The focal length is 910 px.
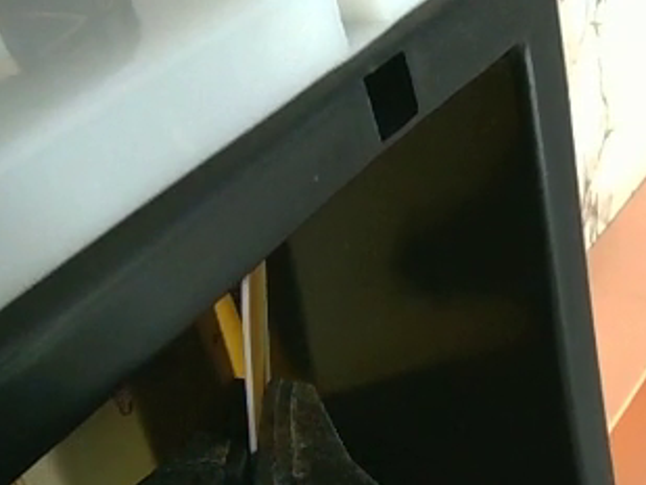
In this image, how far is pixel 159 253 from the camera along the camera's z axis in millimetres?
71

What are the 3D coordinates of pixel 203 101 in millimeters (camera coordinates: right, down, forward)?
(-10, -12, 75)

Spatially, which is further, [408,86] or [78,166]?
[408,86]

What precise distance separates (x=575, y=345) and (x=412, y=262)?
0.026m

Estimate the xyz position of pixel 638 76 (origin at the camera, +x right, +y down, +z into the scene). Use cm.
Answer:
(11.3, -5.9, 32.9)

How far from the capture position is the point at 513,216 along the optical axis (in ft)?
0.389

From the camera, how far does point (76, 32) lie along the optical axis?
8.3 cm

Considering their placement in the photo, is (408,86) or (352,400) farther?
(352,400)

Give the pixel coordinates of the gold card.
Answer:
(107, 452)

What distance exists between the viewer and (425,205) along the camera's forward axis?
12.7cm

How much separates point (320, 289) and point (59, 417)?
8.6cm

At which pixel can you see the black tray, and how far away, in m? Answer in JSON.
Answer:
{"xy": [421, 256], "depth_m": 0.132}

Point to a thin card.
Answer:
[258, 341]

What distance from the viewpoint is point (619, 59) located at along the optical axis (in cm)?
31.5

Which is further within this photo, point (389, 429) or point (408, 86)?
point (389, 429)

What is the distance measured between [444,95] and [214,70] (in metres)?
0.030

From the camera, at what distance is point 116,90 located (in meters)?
0.069

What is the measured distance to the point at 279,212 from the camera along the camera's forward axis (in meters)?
0.081

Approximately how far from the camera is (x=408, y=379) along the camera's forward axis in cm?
14.8

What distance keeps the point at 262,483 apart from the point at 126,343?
0.033 m
